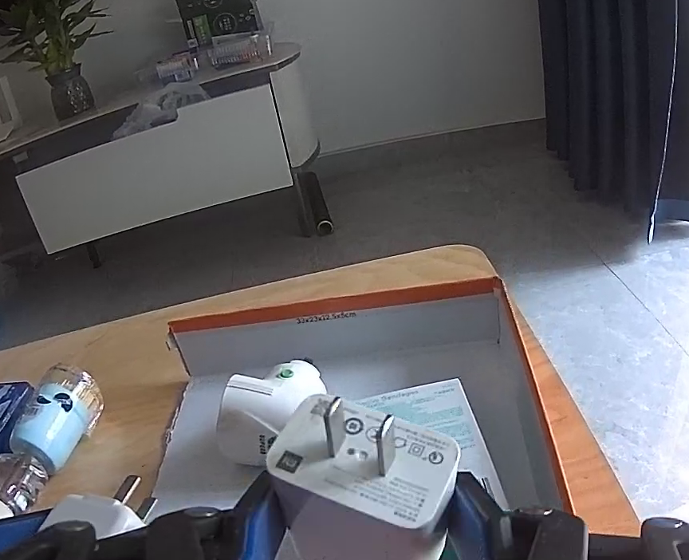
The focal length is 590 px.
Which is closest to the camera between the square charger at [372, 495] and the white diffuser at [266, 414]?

the square charger

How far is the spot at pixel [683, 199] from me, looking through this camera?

44.1 in

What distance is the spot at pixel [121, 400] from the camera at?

16.2 in

